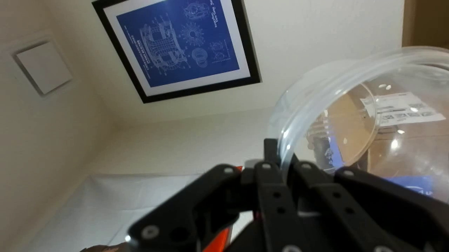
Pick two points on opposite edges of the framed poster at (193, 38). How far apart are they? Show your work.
Physical size ~ 75.2 cm
Opposite edges: (117, 52), (248, 29)
Apparent size = sqrt((248 - 117)**2 + (52 - 29)**2) = 133 px
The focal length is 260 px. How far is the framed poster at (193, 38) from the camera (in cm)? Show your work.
Depth = focal length * physical size / apparent size = 260 * 75.2 / 133 = 147.0 cm
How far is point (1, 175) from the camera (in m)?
1.07
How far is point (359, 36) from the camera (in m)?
1.21
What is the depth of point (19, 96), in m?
1.18
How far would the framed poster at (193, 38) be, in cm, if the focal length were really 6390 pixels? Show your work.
Depth = focal length * physical size / apparent size = 6390 * 75.2 / 133 = 3613.0 cm
